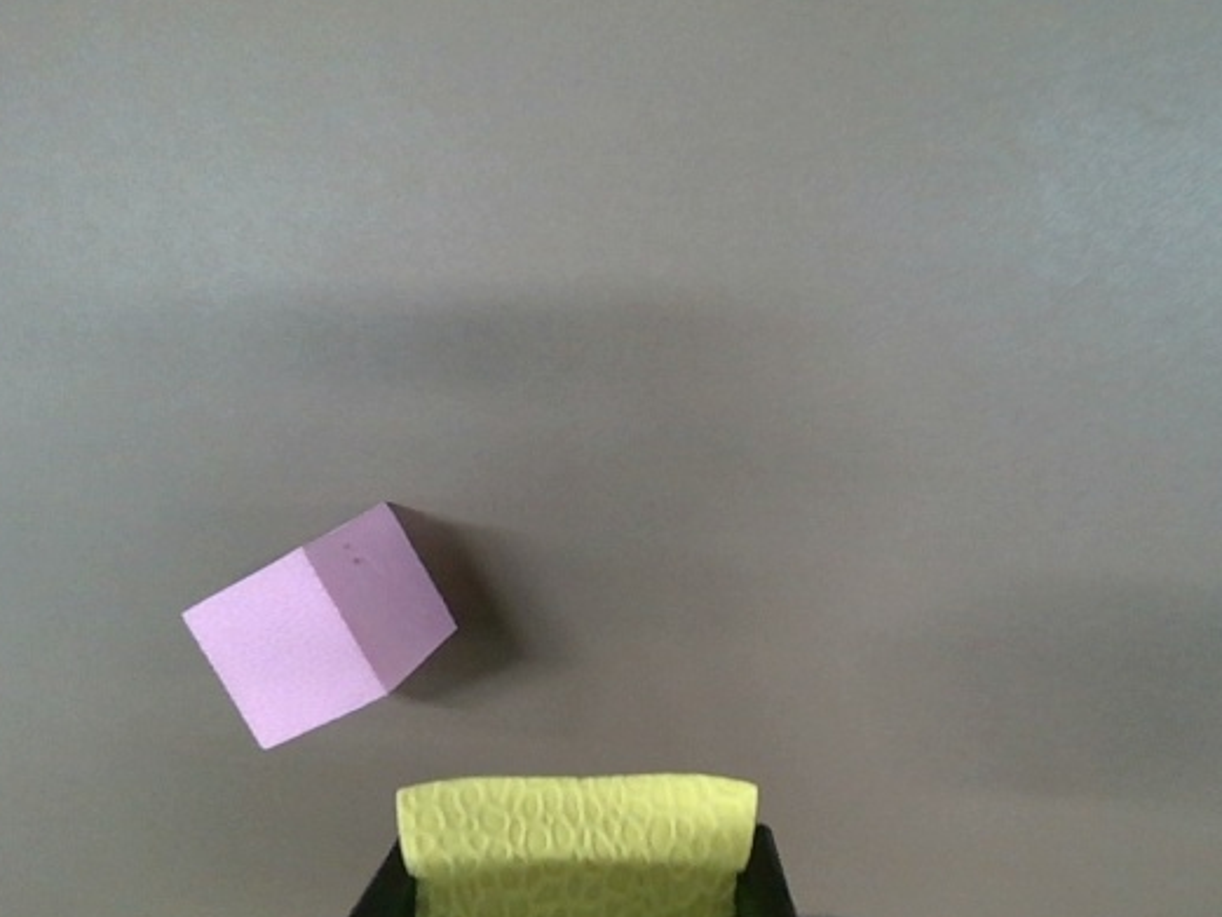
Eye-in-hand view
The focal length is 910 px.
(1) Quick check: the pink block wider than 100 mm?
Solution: No.
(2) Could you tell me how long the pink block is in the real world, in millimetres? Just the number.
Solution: 84
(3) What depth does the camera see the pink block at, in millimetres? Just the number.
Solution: 315
